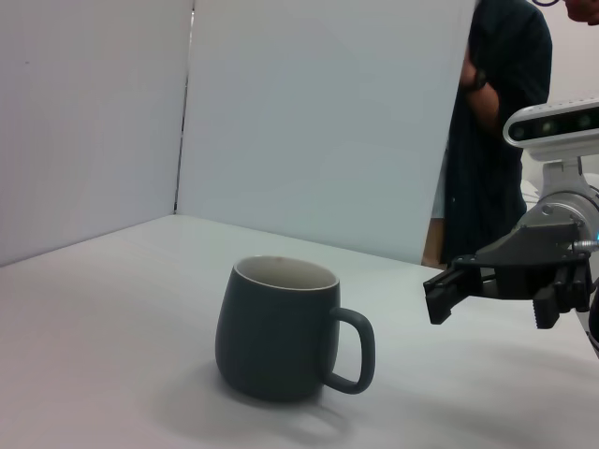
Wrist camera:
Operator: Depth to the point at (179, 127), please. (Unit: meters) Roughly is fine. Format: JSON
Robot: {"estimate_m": 0.92}
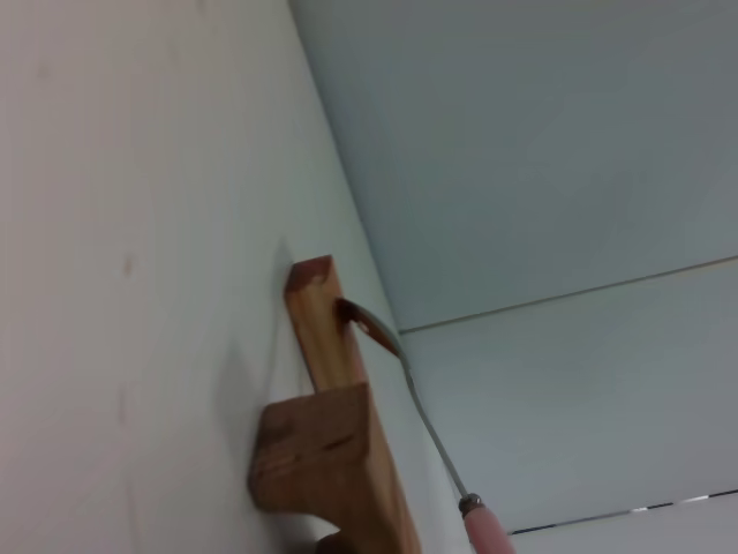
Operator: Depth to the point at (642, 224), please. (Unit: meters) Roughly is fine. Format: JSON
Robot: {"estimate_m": 0.56}
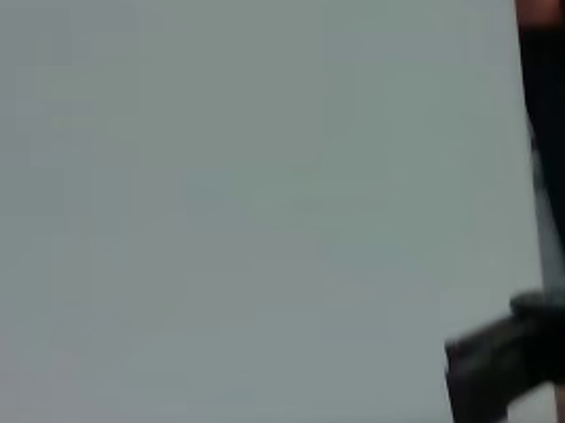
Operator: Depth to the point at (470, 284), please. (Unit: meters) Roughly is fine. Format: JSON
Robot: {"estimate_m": 0.89}
